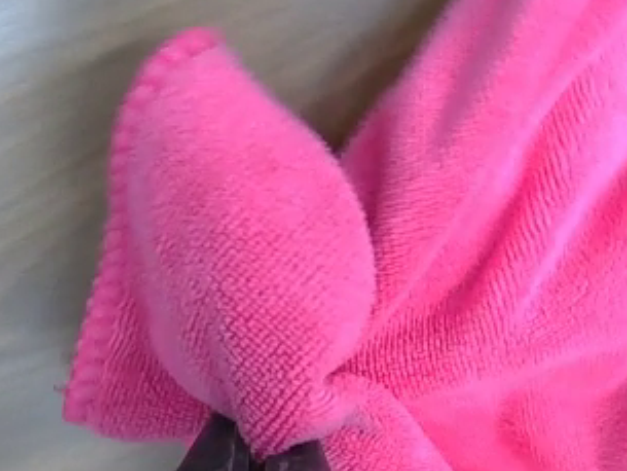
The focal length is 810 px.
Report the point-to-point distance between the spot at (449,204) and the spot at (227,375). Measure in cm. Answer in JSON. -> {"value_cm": 6}
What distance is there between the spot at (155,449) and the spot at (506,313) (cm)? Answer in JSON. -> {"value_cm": 8}
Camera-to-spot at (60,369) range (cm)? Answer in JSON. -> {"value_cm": 16}
